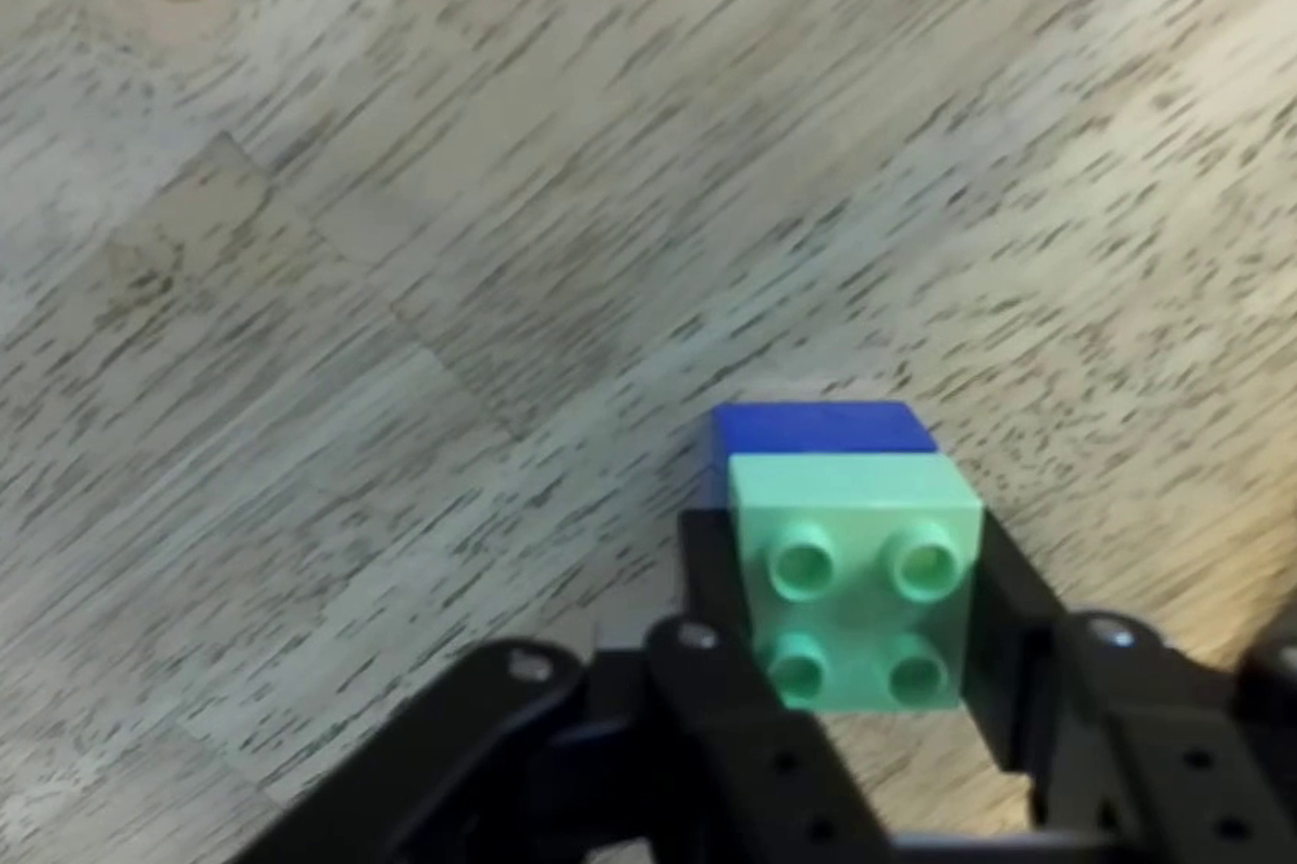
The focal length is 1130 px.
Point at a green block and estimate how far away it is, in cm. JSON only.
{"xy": [855, 575], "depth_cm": 14.9}
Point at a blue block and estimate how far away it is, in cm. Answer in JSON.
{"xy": [824, 428], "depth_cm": 16.9}
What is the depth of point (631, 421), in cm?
17.9
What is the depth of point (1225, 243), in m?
0.172
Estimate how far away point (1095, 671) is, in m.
0.118
